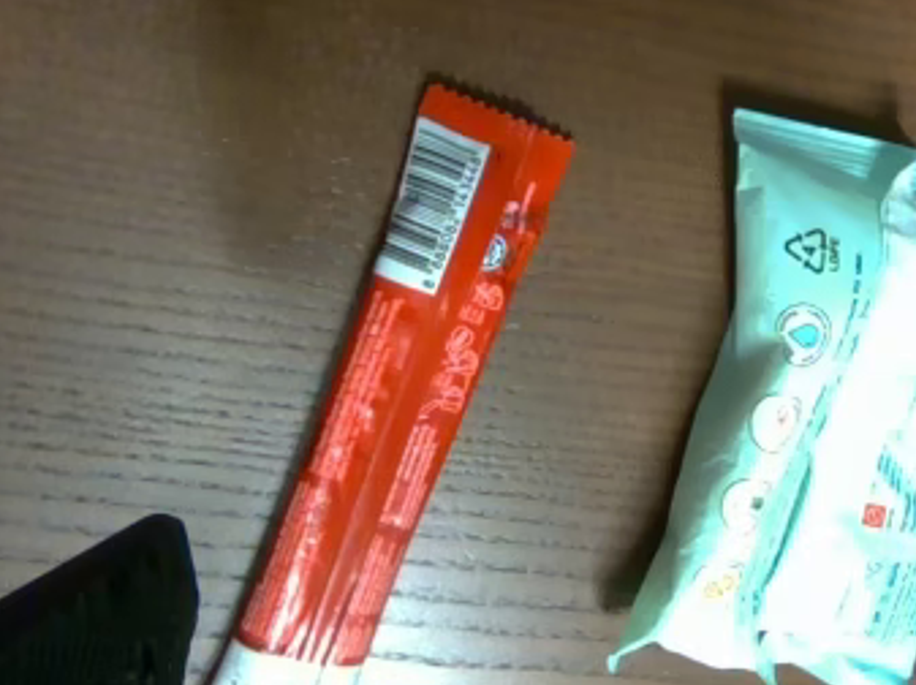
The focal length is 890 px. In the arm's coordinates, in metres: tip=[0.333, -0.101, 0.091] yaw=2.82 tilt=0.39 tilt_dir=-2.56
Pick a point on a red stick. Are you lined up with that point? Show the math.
Red stick: pixel (403, 419)
Going straight down, the gripper lands at: (441, 354)
Gap right in the image ≈ -0.008 m
Gap up in the image ≈ -0.014 m
Image right, in the arm's axes = (cos(yaw), sin(yaw)) = (cos(2.82), sin(2.82)) = (-0.949, 0.316)
Image up, in the arm's axes = (-sin(yaw), cos(yaw)) = (-0.316, -0.949)
Move = gap right · image right + gap up · image up = -0.008 · (-0.949, 0.316) + (-0.014) · (-0.316, -0.949) = (0.012, 0.011) m
Target = tip + move = (0.333, -0.101) + (0.012, 0.011) = (0.345, -0.090) m
Distance to move = √(0.012² + 0.011²) = 0.016 m
Lined up (within 0.02 m)? 0.016 < 0.02, so yes
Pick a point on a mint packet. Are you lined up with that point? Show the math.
Mint packet: pixel (849, 433)
Going straight down, the gripper lands at: (441, 354)
Gap right in the image ≈ 0.086 m
Gap up in the image ≈ -0.019 m
Image right, in the arm's axes = (cos(yaw), sin(yaw)) = (cos(2.82), sin(2.82)) = (-0.949, 0.316)
Image up, in the arm's axes = (-sin(yaw), cos(yaw)) = (-0.316, -0.949)
Move = gap right · image right + gap up · image up = 0.086 · (-0.949, 0.316) + (-0.019) · (-0.316, -0.949) = (-0.076, 0.045) m
Target = tip + move = (0.333, -0.101) + (-0.076, 0.045) = (0.257, -0.056) m
Distance to move = √((-0.076)² + 0.045²) = 0.088 m
Lined up (within 0.02 m)? 0.088 ≥ 0.02, so no
